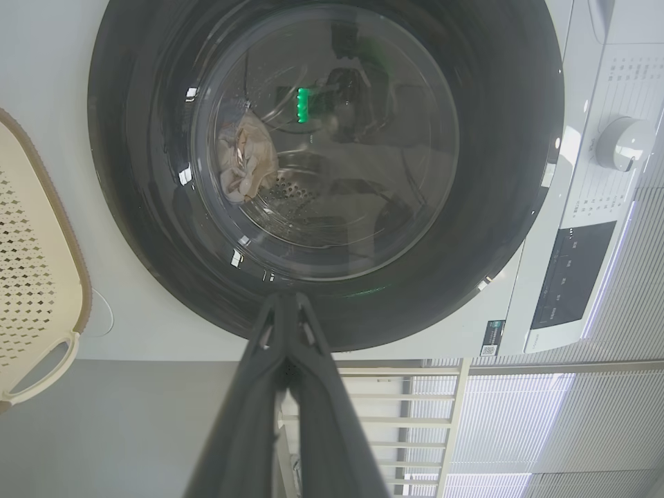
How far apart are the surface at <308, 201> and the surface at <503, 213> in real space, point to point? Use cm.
About 22.6 centimetres.

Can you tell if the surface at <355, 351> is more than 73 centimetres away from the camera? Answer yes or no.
No.

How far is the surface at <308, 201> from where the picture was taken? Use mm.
About 444 millimetres.

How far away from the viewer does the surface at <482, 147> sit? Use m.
About 0.377 metres.

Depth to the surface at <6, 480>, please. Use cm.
About 42.8 centimetres.

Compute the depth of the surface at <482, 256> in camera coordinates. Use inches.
About 16.1 inches.

